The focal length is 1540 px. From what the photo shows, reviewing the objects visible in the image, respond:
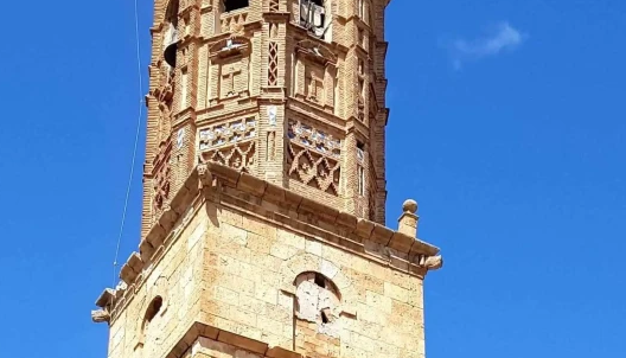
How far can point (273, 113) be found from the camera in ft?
62.8

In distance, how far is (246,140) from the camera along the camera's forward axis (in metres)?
19.1

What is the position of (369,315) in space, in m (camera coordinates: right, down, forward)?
(0.68, 1.65, 18.49)

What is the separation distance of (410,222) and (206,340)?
3613 mm

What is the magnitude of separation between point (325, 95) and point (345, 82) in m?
0.38

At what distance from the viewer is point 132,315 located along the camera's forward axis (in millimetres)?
19417

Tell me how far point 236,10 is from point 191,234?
3.78 m

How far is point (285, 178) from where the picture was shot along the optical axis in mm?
18716

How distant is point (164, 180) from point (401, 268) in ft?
11.0

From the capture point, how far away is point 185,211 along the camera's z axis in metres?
18.5

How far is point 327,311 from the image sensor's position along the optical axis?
18.2 meters

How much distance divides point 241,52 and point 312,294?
3622 millimetres

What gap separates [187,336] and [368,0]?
6440 millimetres

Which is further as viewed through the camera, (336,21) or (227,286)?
(336,21)

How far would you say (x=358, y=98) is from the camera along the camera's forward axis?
66.4 ft

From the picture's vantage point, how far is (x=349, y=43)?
20.6m

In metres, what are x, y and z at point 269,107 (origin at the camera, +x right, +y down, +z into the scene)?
(-0.54, -0.90, 19.19)

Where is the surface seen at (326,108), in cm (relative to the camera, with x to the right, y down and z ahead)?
(18, -91, 1986)

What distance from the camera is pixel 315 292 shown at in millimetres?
18274
